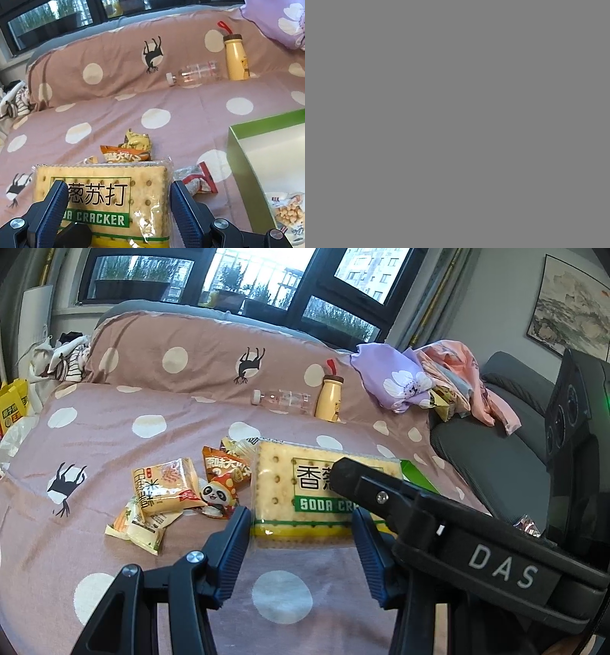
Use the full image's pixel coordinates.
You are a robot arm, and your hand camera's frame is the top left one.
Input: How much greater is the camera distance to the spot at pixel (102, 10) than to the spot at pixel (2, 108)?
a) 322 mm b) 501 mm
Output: b)
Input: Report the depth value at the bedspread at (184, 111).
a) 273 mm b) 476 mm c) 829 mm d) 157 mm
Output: b)
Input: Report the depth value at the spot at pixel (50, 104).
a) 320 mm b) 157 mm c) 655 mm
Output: c)
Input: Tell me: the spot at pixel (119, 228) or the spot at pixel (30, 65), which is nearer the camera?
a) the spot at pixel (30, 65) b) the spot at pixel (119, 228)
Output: b)
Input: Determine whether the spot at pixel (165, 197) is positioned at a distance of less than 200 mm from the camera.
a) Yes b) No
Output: a)
